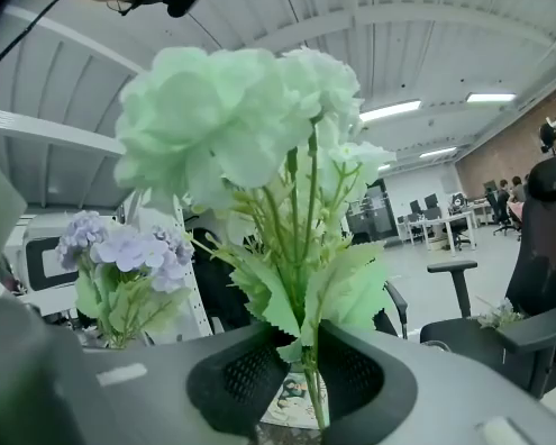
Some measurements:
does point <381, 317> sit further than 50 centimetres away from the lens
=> Yep.
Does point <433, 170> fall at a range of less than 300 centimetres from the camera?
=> Nope.
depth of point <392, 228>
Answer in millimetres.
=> Around 4133 millimetres.
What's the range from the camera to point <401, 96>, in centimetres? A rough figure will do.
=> Around 201 centimetres.
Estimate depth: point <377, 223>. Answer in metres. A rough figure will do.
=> Around 4.30 metres.
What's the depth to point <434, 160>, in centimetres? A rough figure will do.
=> Around 400 centimetres.
